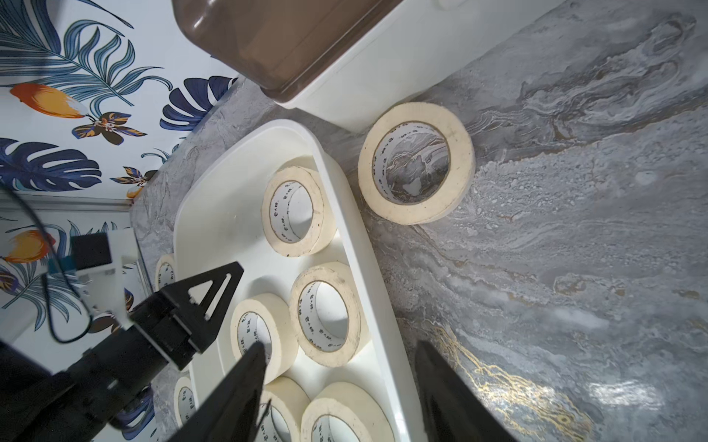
Query: In the photo, does the roll at (x=411, y=118) appear to the left of the hand?
[A] Yes
[B] No
Result: B
Query: What's the vertical misalignment between the gripper heading and the roll at (x=411, y=118), seen in the wrist cam?
[A] up: 2.3 inches
[B] down: 2.3 inches
Result: A
